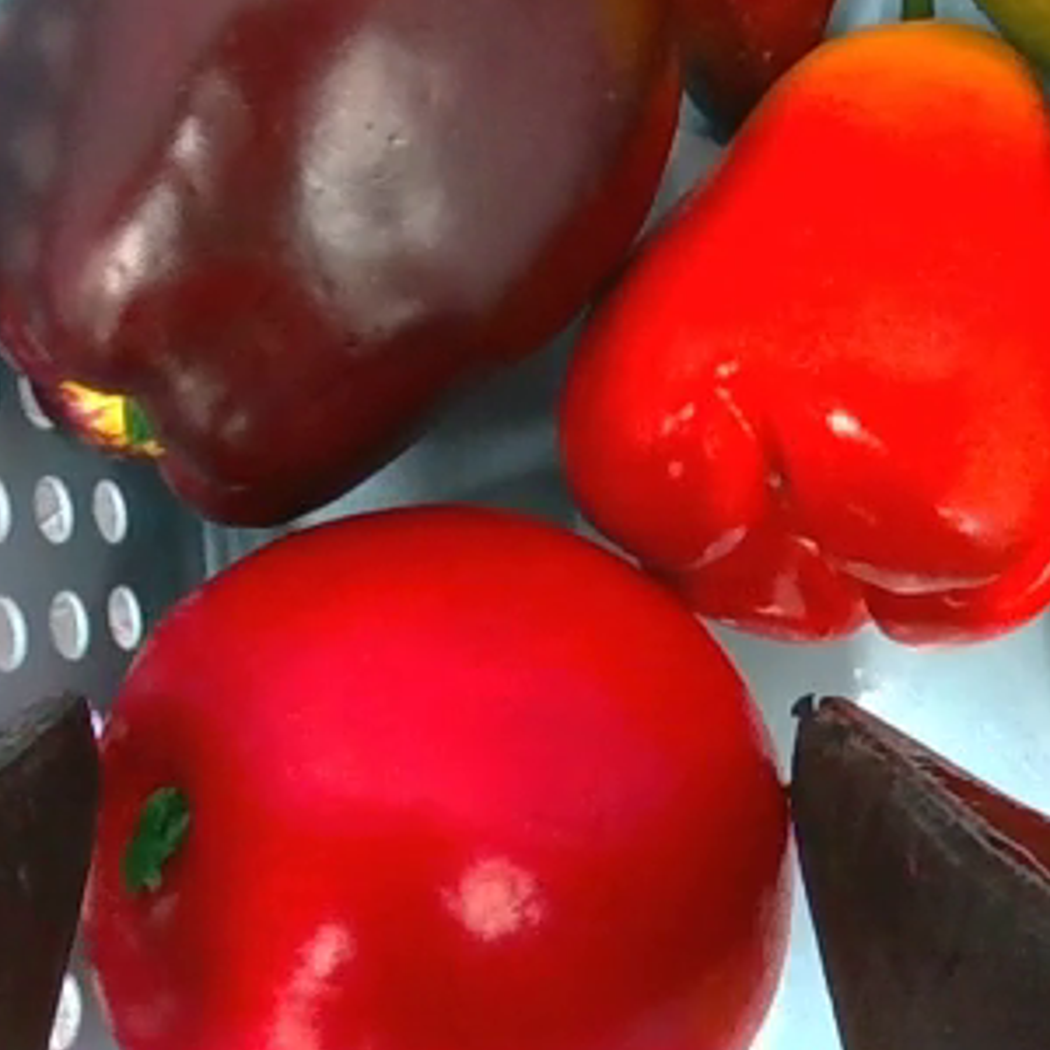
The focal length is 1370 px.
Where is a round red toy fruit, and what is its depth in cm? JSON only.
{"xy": [435, 908], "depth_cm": 12.5}
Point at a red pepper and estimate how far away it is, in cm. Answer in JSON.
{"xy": [848, 397], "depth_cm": 14.1}
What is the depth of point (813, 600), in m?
0.154
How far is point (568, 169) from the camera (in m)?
0.143
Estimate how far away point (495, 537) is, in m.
0.147
